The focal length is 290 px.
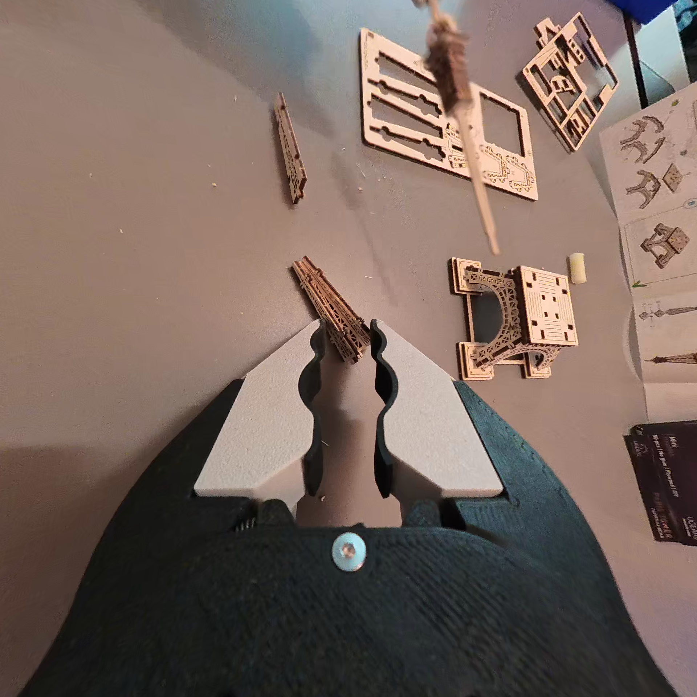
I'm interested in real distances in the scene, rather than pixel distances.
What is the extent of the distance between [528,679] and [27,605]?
15.6 centimetres

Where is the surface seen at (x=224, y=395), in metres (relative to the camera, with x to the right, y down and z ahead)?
(-0.037, 0.014, 0.087)

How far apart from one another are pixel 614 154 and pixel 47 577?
1.606ft

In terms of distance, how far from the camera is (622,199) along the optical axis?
294mm

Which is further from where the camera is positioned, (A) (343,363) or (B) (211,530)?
(A) (343,363)

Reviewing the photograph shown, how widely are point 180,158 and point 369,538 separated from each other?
0.590ft

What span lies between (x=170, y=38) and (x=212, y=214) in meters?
0.097

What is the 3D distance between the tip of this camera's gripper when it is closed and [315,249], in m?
0.047

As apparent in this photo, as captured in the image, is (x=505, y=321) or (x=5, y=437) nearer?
(x=5, y=437)

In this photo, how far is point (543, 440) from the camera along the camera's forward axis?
0.695 ft

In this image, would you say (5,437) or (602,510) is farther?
(602,510)

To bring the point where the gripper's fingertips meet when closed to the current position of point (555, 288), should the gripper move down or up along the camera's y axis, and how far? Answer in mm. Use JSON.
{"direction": "up", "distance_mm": 24}

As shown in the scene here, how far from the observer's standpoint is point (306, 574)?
47 mm

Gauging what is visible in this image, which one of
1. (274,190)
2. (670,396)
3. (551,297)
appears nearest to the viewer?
(274,190)

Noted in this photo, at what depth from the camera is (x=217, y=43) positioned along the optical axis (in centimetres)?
16.1

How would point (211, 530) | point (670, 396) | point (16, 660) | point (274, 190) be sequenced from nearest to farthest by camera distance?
1. point (211, 530)
2. point (16, 660)
3. point (274, 190)
4. point (670, 396)

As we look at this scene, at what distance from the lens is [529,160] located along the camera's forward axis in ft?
0.835

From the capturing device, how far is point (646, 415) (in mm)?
268

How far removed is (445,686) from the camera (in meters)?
0.037

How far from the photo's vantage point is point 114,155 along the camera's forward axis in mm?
134

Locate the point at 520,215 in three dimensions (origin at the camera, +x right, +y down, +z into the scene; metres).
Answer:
(0.143, -0.111, 0.243)

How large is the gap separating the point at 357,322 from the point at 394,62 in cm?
20.3

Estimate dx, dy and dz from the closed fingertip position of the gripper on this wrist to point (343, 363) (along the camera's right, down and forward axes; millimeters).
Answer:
(-3, 23, 9)

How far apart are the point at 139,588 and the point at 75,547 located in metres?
0.096

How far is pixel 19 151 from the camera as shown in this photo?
12.0cm

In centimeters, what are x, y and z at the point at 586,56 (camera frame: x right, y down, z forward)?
(26.9, -33.0, 33.1)

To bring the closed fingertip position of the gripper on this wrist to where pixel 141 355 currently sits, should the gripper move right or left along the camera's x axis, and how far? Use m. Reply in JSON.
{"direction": "left", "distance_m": 0.089}
